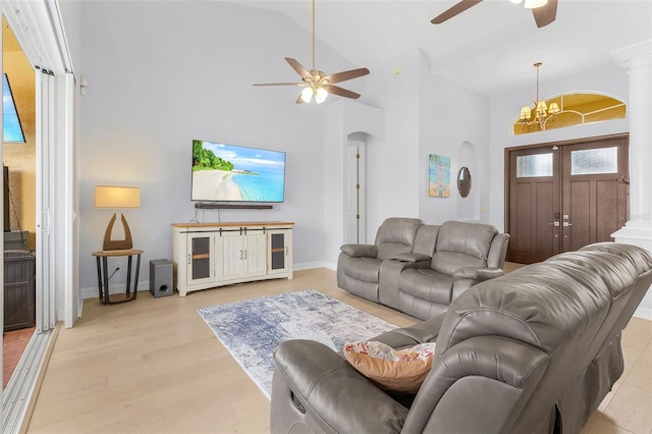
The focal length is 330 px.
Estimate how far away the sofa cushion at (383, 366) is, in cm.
113.4
